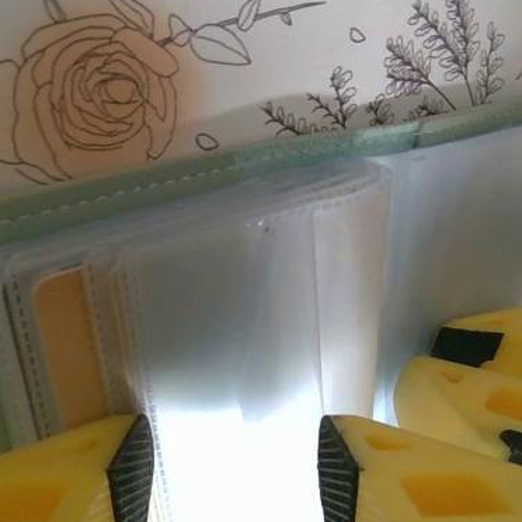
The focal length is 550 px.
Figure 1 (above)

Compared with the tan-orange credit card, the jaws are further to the right in the image.
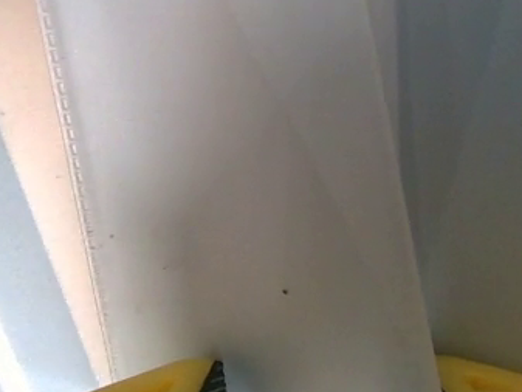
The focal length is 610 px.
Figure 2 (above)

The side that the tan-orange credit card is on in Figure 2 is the left.
